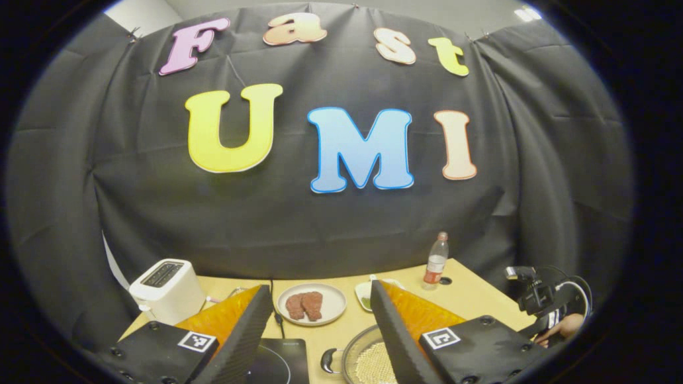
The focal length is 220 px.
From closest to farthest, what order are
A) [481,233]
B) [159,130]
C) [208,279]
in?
[159,130] → [208,279] → [481,233]

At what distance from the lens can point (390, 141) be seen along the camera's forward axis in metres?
0.691

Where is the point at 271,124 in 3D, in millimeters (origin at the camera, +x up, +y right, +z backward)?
(247, -217, -614)

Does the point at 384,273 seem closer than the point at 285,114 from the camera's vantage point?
No

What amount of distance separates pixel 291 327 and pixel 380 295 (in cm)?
50.5

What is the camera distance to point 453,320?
0.079 meters

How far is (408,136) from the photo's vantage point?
69.8 cm

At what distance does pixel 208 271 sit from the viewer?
0.641 metres

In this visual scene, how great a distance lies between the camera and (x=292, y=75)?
0.632 m

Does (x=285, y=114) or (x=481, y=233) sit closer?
(x=285, y=114)

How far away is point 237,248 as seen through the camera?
0.646 metres

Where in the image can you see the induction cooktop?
(279, 377)

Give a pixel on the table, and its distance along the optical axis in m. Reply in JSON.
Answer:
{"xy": [474, 292], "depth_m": 0.539}

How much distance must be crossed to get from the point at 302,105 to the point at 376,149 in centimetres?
29.9

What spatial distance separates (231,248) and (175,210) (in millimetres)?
260

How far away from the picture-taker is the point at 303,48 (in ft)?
2.040

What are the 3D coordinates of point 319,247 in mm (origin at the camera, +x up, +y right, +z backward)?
(-218, -73, -700)

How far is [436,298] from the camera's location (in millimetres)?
555

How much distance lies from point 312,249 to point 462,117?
2.735 ft
